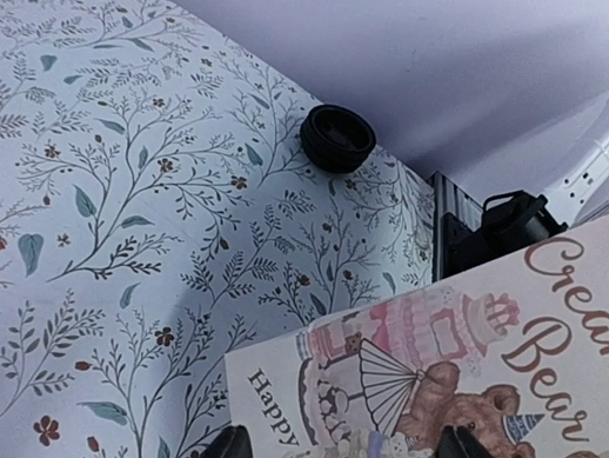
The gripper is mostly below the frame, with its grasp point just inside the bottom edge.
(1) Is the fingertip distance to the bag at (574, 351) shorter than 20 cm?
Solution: yep
